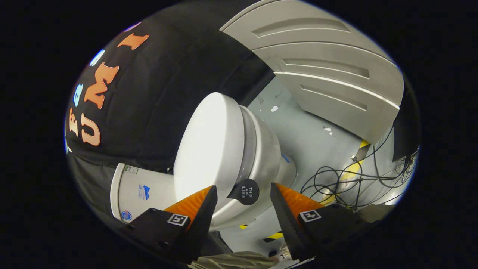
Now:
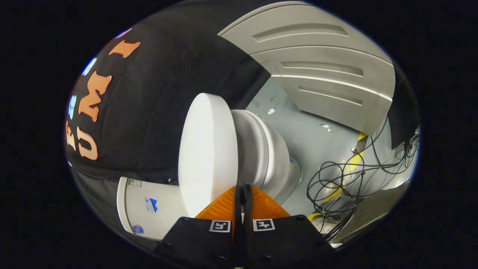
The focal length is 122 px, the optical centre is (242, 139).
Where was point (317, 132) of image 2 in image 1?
[319, 134]
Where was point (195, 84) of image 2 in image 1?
[200, 78]
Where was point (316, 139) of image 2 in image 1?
[316, 141]
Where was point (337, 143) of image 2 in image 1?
[338, 148]
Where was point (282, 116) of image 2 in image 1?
[285, 114]
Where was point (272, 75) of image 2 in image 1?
[275, 72]
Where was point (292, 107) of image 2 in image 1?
[296, 106]
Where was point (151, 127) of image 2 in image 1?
[154, 117]
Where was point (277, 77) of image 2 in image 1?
[279, 74]
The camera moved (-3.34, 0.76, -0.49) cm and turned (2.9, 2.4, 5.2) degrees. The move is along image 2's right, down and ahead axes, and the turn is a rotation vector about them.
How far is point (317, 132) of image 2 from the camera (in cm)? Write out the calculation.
Match in image 1: (319, 134)
Lens distortion: too large to triangulate
Depth ≈ 54.2 cm
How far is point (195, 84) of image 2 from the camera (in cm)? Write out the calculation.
Match in image 1: (200, 78)
Lens distortion: too large to triangulate
Depth ≈ 75.8 cm
